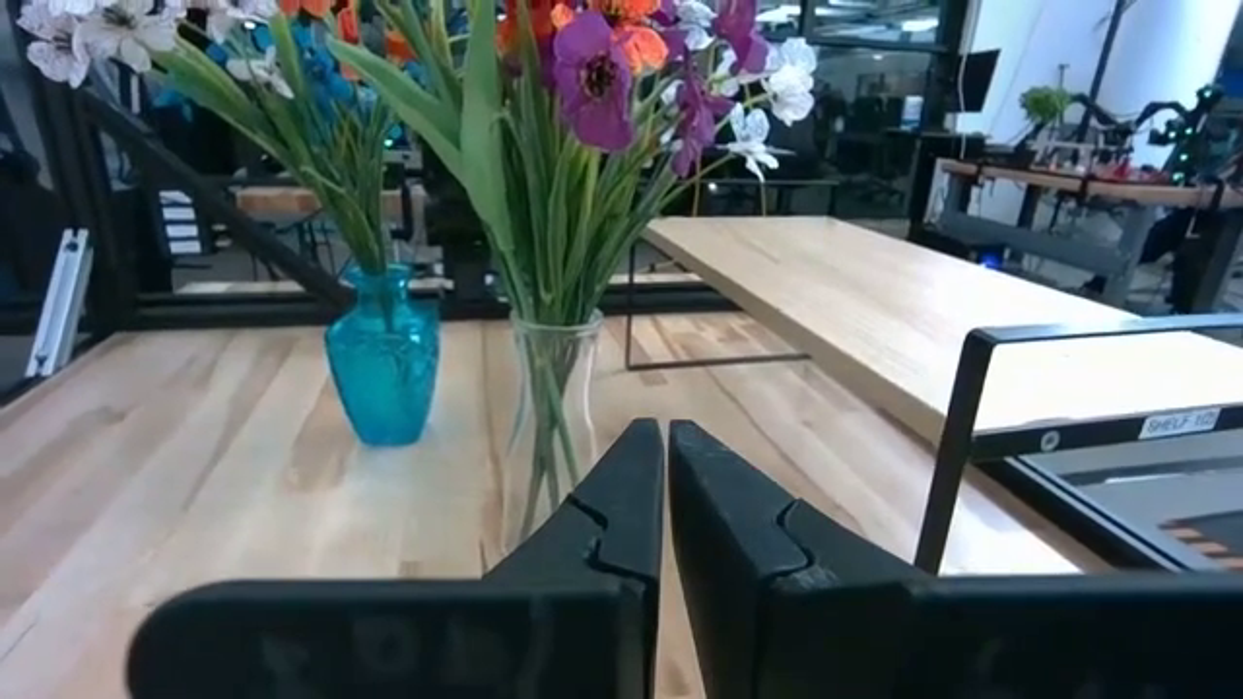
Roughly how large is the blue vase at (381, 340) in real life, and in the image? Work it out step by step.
Actual span ≈ 12.4 cm
Opposite edges: (381, 276), (381, 445)
Apparent span = 445 - 276 = 169 px
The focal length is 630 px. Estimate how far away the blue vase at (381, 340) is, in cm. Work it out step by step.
Depth = focal length × actual span / apparent span = 630 × 12.4 / 169 = 46.2 cm
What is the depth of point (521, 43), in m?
0.251
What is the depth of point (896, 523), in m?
0.397
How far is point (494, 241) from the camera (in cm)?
29.3
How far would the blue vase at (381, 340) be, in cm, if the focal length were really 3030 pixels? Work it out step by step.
Depth = focal length × actual span / apparent span = 3030 × 12.4 / 169 = 222.3 cm
